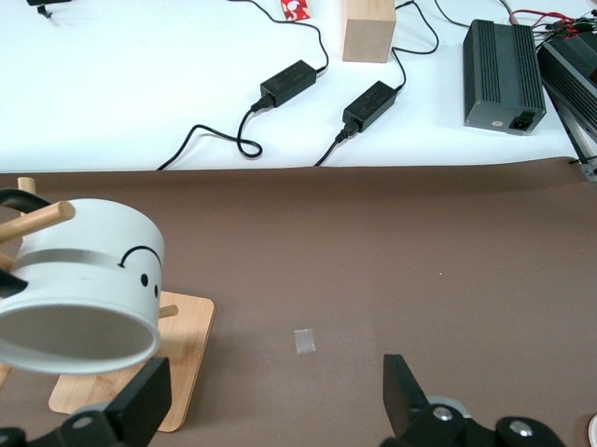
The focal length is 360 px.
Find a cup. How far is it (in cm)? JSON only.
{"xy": [88, 288], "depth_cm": 19.6}
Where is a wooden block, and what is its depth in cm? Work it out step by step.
Position in the image: (367, 19)
Opposite edges: (342, 31), (393, 31)
Size in pixels = 393 - 342 = 51 px
Real size ~ 9.6 cm
Distance = focal length * real size / size in pixels = 360 * 9.6 / 51 = 67.8 cm
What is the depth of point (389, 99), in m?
0.66
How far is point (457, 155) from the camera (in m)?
0.64
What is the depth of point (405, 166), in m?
0.61
